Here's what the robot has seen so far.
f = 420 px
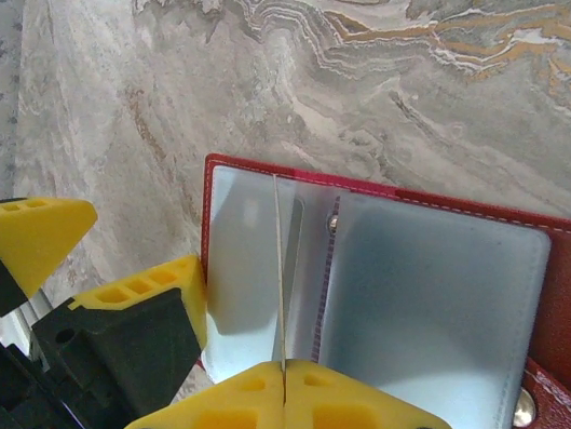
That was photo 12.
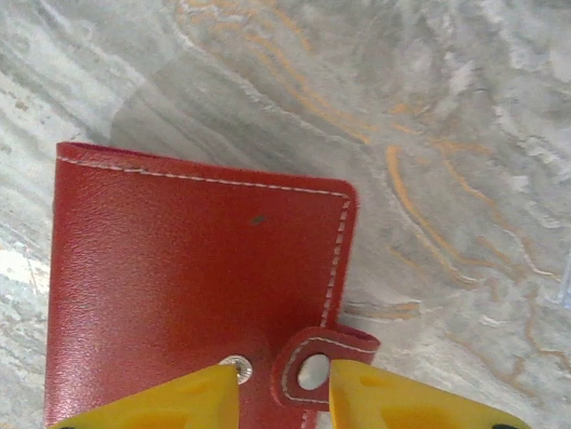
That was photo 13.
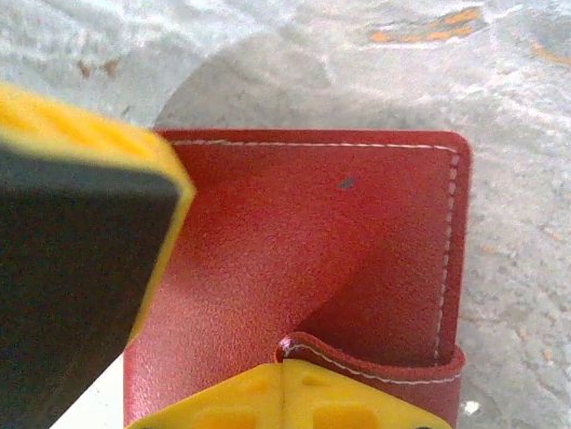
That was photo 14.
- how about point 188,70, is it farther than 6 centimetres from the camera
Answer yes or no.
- yes
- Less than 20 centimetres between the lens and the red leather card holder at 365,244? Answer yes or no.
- yes
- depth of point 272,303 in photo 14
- 9.8 centimetres
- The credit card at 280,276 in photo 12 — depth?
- 14.8 centimetres
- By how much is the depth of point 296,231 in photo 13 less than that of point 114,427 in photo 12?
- 5.7 centimetres
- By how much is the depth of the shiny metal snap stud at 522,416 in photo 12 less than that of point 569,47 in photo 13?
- 2.1 centimetres
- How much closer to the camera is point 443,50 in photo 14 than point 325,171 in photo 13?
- 2.7 centimetres
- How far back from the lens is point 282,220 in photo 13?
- 10.2 centimetres
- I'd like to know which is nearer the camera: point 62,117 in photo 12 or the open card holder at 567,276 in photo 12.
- the open card holder at 567,276 in photo 12
